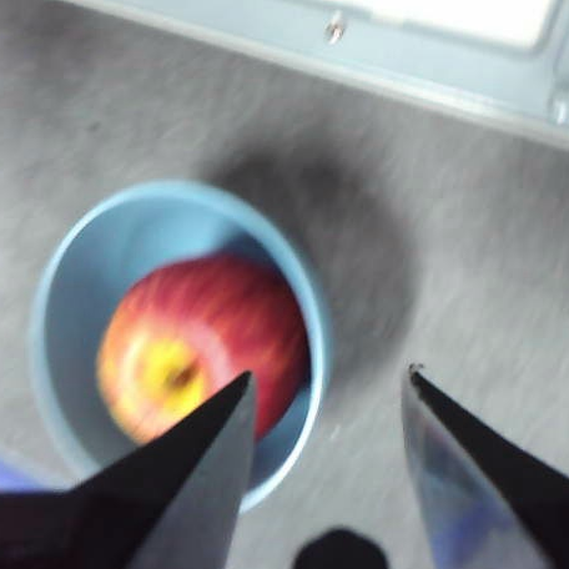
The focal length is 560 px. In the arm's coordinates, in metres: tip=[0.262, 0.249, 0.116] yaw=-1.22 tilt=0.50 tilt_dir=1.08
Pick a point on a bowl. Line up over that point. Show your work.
Bowl: at (152, 225)
Spot straight below the gripper: (417, 338)
Gap right in the picture ≈ -0.107 m
Gap up in the picture ≈ 0.045 m
Picture right, in the arm's axes = (cos(yaw), sin(yaw)) = (cos(-1.22), sin(-1.22)) = (0.344, -0.939)
Picture up, in the arm's axes = (-sin(yaw), cos(yaw)) = (0.939, 0.344)
Move = gap right * picture right + gap up * picture up = -0.107 * (0.344, -0.939) + 0.045 * (0.939, 0.344) = (0.005, 0.116) m
Target = tip + move = (0.262, 0.249) + (0.005, 0.116) = (0.267, 0.365) m
Length of the move = sqrt(0.005^2 + 0.116^2) = 0.116 m
Lined up before the move (within 0.02 m)? 0.116 >= 0.02, so no
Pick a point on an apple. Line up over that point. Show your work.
Apple: at (211, 318)
Spot straight below the gripper: (417, 338)
Gap right in the picture ≈ -0.058 m
Gap up in the picture ≈ 0.011 m
Picture right, in the arm's axes = (cos(yaw), sin(yaw)) = (cos(-1.22), sin(-1.22)) = (0.344, -0.939)
Picture up, in the arm's axes = (-sin(yaw), cos(yaw)) = (0.939, 0.344)
Move = gap right * picture right + gap up * picture up = -0.058 * (0.344, -0.939) + 0.011 * (0.939, 0.344) = (-0.010, 0.058) m
Target = tip + move = (0.262, 0.249) + (-0.010, 0.058) = (0.252, 0.307) m
Length of the move = sqrt((-0.010)^2 + 0.058^2) = 0.059 m
Lined up before the move (within 0.02 m)? 0.059 >= 0.02, so no
